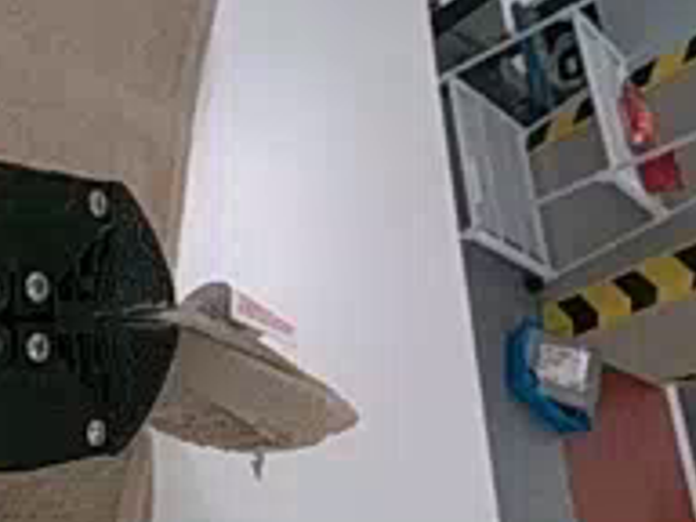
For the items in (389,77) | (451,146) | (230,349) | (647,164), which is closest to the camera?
(230,349)

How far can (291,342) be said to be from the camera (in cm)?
36.9

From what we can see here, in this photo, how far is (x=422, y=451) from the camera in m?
0.407

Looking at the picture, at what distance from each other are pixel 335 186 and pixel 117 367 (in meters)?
0.276

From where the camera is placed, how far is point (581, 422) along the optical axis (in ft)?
6.815

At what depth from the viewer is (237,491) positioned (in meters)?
0.318

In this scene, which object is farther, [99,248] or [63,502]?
[63,502]

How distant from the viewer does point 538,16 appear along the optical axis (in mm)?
2787

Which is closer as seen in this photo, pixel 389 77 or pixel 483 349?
pixel 389 77

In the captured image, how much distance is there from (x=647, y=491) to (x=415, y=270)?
2278mm

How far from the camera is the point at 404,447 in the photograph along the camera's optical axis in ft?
1.309

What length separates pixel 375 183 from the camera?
1.575 ft

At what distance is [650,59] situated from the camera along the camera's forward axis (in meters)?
2.363

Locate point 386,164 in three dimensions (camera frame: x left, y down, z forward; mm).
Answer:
(-25, -59, 494)

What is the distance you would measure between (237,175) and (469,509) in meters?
0.213

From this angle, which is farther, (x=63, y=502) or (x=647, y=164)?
(x=647, y=164)

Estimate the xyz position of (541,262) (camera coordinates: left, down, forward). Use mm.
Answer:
(-573, 5, 2277)

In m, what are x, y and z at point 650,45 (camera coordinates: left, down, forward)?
(-0.936, -0.667, 2.379)

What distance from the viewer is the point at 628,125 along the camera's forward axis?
201.8 centimetres

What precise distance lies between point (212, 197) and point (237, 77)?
0.271 ft

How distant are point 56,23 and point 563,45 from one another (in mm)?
2587

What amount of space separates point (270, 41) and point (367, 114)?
78 mm

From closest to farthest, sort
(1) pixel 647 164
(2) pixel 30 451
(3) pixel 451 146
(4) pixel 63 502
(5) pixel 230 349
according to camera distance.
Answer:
(2) pixel 30 451 < (5) pixel 230 349 < (4) pixel 63 502 < (1) pixel 647 164 < (3) pixel 451 146
